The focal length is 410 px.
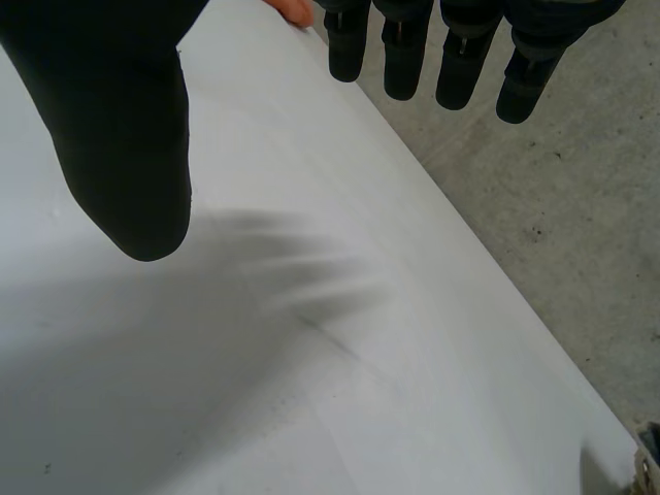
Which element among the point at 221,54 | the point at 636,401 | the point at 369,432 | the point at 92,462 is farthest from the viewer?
the point at 636,401

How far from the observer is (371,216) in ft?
1.230

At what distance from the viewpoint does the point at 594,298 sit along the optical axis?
0.578 m

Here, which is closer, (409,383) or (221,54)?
(409,383)

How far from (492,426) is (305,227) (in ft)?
0.630

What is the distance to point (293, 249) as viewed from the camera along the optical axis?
250 mm

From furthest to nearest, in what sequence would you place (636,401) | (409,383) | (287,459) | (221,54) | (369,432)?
(636,401)
(221,54)
(409,383)
(369,432)
(287,459)

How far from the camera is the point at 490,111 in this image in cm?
65.3

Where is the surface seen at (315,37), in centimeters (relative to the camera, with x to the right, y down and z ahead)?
(-2.2, -39.8, 78.0)

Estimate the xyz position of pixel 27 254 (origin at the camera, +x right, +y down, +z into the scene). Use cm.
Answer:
(-10.0, 0.3, 13.5)

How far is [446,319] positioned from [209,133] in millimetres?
238

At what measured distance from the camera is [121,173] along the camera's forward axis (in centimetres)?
7.6

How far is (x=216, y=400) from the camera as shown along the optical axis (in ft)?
0.494

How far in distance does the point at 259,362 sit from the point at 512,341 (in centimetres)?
35.2

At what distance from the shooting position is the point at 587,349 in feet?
1.917

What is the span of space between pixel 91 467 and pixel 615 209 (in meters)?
0.660

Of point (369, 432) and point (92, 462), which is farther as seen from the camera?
point (369, 432)

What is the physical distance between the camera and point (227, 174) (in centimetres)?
25.2

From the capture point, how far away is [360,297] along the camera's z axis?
26.9 cm

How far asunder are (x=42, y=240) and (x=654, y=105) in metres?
0.691

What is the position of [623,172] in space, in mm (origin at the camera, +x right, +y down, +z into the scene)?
(411, -99, 556)

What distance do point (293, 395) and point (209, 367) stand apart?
0.135ft

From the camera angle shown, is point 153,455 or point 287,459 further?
point 287,459
